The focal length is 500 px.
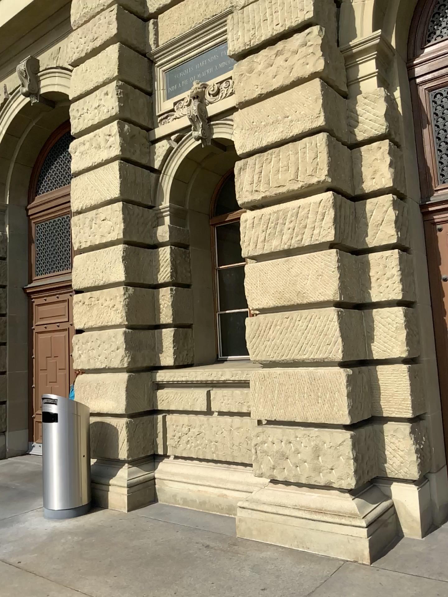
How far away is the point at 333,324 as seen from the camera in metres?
4.28

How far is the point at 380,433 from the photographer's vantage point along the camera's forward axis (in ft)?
14.4

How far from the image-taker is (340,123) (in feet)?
14.8

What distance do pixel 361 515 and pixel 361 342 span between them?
1405mm

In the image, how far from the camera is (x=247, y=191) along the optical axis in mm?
4598

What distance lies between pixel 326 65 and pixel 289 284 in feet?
6.51

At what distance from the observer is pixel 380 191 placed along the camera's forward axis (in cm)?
451

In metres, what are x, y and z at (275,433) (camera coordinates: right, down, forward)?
(0.46, 1.24, 4.35)

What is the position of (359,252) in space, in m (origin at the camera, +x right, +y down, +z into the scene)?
(1.22, -0.36, 4.45)

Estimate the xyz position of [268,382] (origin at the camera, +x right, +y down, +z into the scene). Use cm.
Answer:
(41, 81, 445)

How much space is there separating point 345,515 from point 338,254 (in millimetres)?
2156

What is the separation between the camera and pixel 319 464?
4160 millimetres

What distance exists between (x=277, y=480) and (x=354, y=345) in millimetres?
1378

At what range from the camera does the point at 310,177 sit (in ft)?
14.3

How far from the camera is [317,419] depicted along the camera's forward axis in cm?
422

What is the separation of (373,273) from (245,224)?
1.24 m

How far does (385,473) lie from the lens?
441 cm
